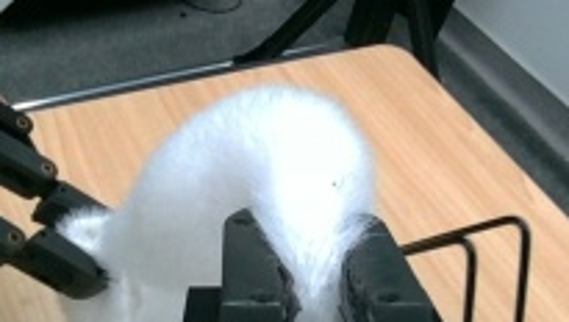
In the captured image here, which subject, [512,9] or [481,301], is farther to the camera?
[512,9]

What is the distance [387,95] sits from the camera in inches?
21.79

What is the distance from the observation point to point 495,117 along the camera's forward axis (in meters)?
1.641

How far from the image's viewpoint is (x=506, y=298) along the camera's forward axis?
1.366 feet

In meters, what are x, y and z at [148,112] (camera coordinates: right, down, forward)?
(-0.110, -0.039, 0.485)

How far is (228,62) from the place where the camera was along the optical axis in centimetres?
159.5

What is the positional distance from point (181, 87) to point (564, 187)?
4.049ft

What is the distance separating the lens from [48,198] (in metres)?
0.248

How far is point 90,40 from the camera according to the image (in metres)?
1.565

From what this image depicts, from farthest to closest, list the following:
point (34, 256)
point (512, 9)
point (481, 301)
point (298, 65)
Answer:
1. point (512, 9)
2. point (298, 65)
3. point (481, 301)
4. point (34, 256)

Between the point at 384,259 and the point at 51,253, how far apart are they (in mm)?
171

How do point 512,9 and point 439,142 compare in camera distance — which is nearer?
point 439,142

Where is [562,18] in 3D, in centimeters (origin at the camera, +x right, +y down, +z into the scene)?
(65.4, -33.4, 150.0)

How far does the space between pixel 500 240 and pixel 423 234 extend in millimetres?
61

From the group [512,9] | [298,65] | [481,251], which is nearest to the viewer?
[481,251]

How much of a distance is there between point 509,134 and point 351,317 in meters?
1.617

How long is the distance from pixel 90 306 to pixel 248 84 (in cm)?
31.5

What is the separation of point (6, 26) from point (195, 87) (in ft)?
4.077

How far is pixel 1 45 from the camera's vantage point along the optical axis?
1.489 metres

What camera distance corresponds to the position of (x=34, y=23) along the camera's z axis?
1.573 meters

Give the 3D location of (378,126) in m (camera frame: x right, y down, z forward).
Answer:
(0.079, -0.028, 0.522)

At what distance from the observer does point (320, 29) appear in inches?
72.33

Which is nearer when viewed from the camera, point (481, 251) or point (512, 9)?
point (481, 251)
